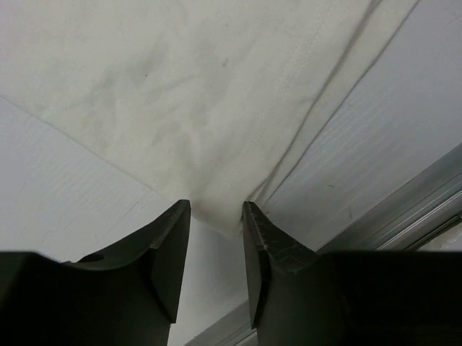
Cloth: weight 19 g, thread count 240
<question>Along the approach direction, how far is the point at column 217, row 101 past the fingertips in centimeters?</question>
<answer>4.8</answer>
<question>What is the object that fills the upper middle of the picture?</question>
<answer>A piece of pale cloth</answer>
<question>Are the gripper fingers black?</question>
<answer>Yes, they are black.</answer>
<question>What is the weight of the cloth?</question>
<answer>19 g</answer>
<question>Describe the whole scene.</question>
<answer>A piece of pale, cream-coloured cloth lies on a light grey surface. Two black gripper fingers reach in from the bottom, on either side of the cloth's lower corner. A metallic-looking edge or rail runs diagonally across the lower right.</answer>
